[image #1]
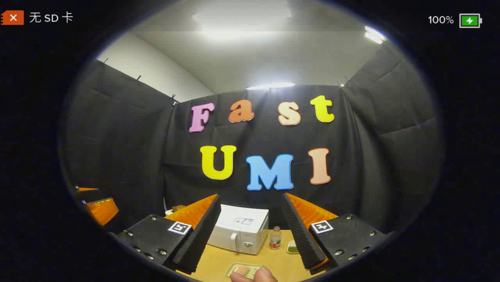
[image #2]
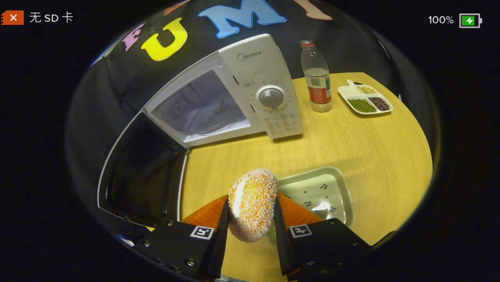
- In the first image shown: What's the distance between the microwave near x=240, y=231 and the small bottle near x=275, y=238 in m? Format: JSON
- {"result_m": 0.19}
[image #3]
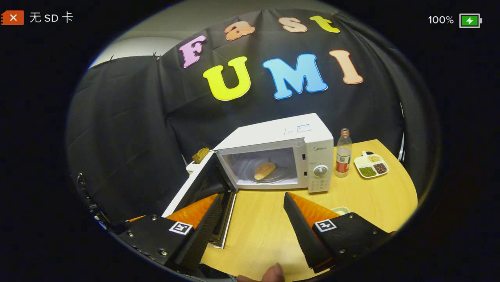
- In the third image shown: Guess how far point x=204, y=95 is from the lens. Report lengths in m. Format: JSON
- {"result_m": 0.80}
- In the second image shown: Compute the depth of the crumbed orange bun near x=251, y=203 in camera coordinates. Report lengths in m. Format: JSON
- {"result_m": 0.11}
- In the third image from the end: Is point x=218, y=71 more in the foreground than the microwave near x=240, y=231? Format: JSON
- {"result": false}
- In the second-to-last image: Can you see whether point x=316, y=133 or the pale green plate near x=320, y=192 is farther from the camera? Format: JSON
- {"result": "point x=316, y=133"}
